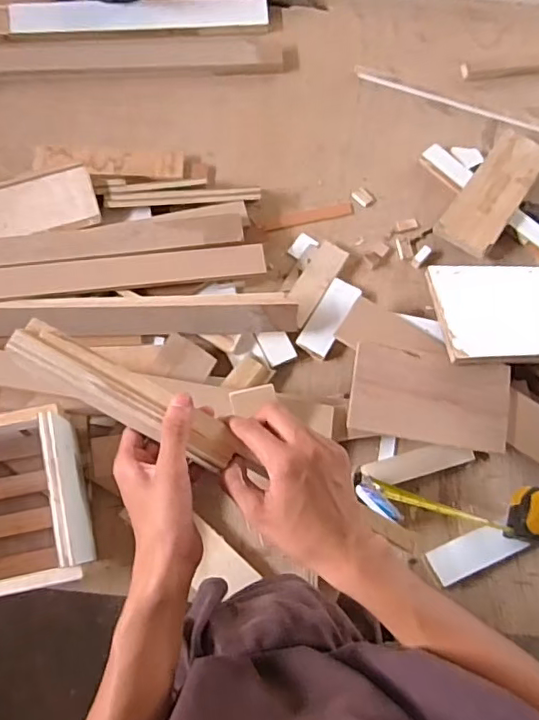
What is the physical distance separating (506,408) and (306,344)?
0.286 meters

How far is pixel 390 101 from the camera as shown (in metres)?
1.011

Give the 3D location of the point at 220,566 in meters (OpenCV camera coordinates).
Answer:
(-0.064, 0.268, 0.704)

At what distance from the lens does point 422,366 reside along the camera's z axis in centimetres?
79.3

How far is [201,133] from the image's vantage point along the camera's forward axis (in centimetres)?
97.4

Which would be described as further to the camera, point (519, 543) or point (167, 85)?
point (167, 85)

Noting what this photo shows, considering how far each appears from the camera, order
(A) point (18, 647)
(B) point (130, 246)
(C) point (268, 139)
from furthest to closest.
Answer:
(A) point (18, 647) > (C) point (268, 139) > (B) point (130, 246)

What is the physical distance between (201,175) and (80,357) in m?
0.577

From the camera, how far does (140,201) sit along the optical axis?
0.883 meters

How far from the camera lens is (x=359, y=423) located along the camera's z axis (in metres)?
0.771

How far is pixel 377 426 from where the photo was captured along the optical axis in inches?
30.46

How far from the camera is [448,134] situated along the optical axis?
0.984 m

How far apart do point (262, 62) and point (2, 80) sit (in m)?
0.433

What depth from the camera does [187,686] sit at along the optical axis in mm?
373

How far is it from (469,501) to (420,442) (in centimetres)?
11.0

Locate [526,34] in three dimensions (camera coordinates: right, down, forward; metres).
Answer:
(0.433, -0.543, 1.050)

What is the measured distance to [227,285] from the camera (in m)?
0.857

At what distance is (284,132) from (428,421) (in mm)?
535

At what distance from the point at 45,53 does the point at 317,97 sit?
463 mm

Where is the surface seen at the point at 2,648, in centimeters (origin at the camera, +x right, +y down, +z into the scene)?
(-64.4, 69.9, 127.6)

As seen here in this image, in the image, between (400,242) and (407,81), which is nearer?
(400,242)

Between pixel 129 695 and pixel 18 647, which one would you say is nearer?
pixel 129 695

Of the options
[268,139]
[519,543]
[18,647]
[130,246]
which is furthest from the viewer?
[18,647]
